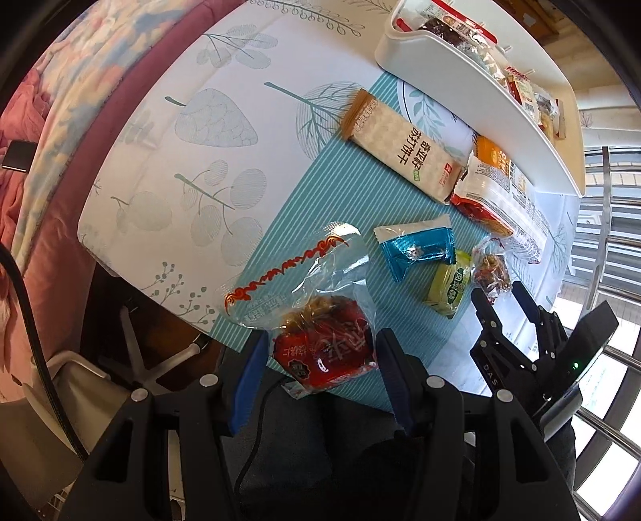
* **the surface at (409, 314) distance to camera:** 24.1 cm
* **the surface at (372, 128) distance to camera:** 19.1 cm
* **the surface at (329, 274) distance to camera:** 11.3 cm
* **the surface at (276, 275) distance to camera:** 11.1 cm
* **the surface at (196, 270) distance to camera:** 20.4 cm
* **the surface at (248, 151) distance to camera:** 19.2 cm
